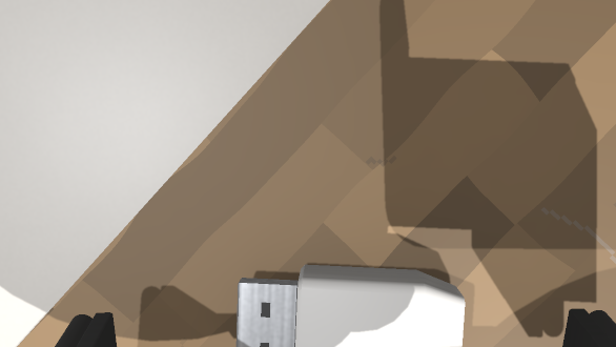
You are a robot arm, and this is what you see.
Q1. how far between the plug at 349,318 and point 228,231
(in millimetres) Number only.
A1. 24

Q2. What's the spatial distance between point 437,205 and point 132,210? (in millimetres) Number only.
A2. 48

Q3. How far away does the plug at 349,318 sit from the point where this was shot? (in millimetres) Number only.
A3. 81

Q4. What is the depth value of point 132,210? (in millimetres) Number only.
A4. 92

